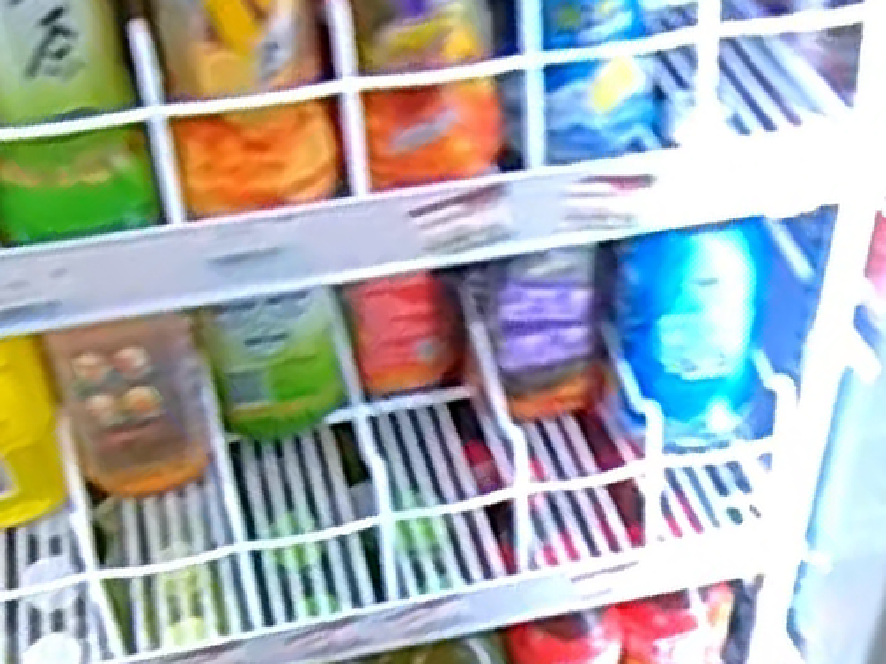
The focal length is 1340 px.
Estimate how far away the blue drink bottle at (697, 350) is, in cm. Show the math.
Opposite edges: (687, 231), (687, 451)
True size ≈ 12.4 cm
Size in the image = 451 - 231 = 220 px
Distance = focal length × true size / size in the image = 1340 × 12.4 / 220 = 75.5 cm
